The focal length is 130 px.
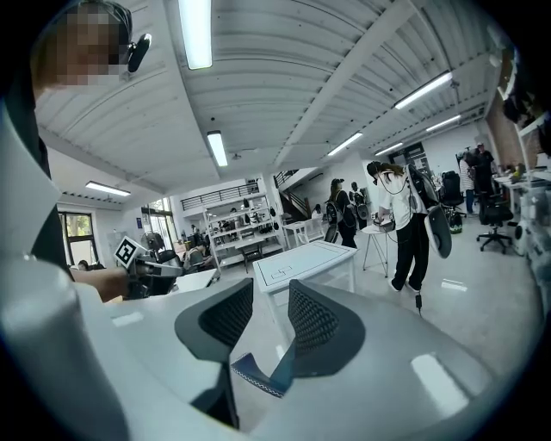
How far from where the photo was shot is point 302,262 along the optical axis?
1.017 m

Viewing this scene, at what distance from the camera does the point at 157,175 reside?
253.5 cm

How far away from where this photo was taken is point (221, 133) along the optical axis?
2.087m

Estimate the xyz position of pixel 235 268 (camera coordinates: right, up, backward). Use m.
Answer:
(-1.047, -1.381, -3.421)

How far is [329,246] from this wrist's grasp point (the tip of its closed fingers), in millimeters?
1225

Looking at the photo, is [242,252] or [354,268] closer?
[354,268]

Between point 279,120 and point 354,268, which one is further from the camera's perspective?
point 279,120

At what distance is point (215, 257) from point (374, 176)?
3887 mm

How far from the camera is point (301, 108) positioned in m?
1.867

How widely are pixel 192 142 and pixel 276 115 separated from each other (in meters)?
1.612

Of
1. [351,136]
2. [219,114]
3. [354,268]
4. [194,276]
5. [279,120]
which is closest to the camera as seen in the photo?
[354,268]

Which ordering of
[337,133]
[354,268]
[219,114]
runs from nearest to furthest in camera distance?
[354,268] < [219,114] < [337,133]

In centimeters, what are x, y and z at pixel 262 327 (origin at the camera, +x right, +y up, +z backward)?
(-12.7, -126.2, -124.7)

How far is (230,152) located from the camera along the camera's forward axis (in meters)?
2.855

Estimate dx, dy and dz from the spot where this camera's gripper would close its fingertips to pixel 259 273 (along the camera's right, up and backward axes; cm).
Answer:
(-10.3, -39.2, -90.2)

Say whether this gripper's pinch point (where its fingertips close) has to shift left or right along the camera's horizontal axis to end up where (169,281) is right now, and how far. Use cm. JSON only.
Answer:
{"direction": "left", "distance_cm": 25.0}

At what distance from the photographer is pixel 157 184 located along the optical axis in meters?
2.982

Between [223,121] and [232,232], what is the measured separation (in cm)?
270.3

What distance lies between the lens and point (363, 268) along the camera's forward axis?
1.733 metres

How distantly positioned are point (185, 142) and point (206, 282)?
92.25 inches

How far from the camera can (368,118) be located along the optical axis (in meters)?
2.246

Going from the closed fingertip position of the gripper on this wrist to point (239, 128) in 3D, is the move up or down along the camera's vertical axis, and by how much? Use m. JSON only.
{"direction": "up", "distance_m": 1.718}

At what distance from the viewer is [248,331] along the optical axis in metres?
1.222

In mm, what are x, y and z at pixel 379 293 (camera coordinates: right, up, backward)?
(1251, -881, -1160)

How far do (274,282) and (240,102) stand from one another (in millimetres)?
2262

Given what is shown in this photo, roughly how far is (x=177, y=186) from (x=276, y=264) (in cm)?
428.7

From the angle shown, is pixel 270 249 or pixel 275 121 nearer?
pixel 275 121
